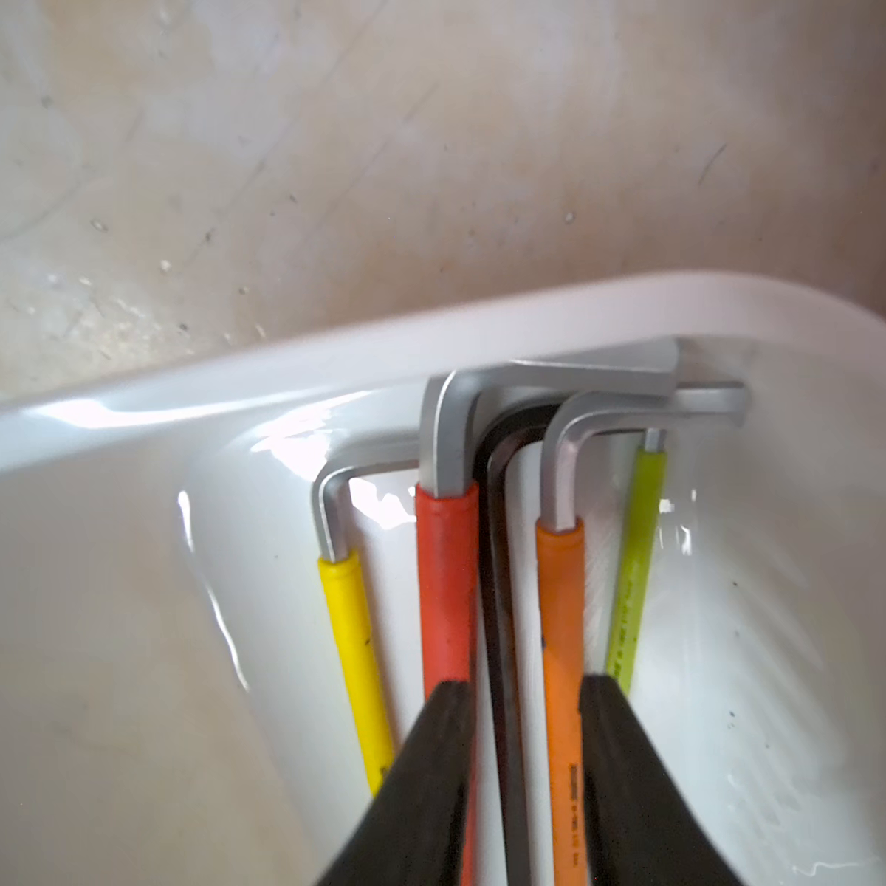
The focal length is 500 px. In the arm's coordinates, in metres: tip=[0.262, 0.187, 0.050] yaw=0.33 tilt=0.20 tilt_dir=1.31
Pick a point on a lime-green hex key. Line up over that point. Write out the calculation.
Lime-green hex key: pixel (650, 463)
Spot straight below the gripper: (502, 613)
Offset right in the picture ≈ 0.036 m
Offset up in the picture ≈ 0.036 m
Picture right, in the arm's axes = (cos(yaw), sin(yaw)) = (cos(0.33), sin(0.33)) = (0.946, 0.324)
Picture up, in the arm's axes = (-sin(yaw), cos(yaw)) = (-0.324, 0.946)
Move = offset right × picture right + offset up × picture up = 0.036 × (0.946, 0.324) + 0.036 × (-0.324, 0.946) = (0.022, 0.046) m
Goal = tip + move = (0.262, 0.187) + (0.022, 0.046) = (0.284, 0.233) m
Distance to move = √(0.022² + 0.046²) = 0.051 m
Lined up before the move (within 0.02 m)? 0.051 ≥ 0.02, so no
